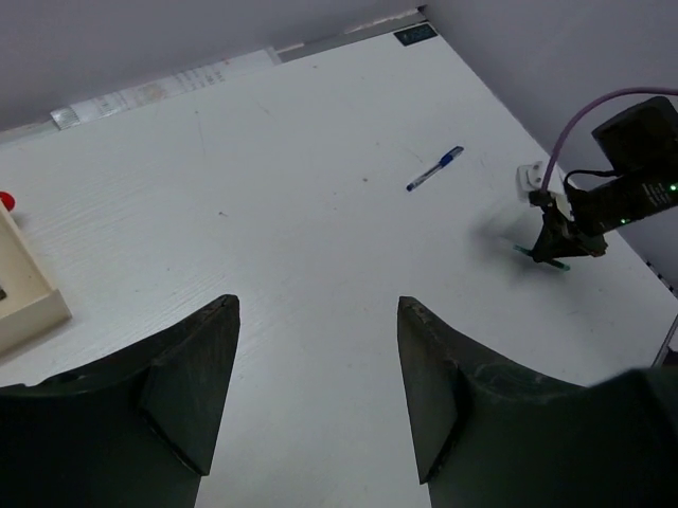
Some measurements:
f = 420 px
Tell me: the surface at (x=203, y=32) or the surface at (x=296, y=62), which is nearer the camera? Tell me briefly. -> The surface at (x=203, y=32).
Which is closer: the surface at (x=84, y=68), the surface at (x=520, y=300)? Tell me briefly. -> The closer one is the surface at (x=84, y=68).
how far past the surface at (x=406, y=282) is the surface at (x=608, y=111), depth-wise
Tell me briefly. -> Roughly 0.182 meters.
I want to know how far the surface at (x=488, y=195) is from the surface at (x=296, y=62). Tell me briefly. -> 0.359 meters or so.
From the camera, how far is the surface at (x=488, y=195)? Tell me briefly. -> It's roughly 0.654 meters from the lens.
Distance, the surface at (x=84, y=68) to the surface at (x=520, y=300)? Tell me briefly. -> Looks like 0.614 meters.
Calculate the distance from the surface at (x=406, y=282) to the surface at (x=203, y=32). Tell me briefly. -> The distance is about 0.401 meters.
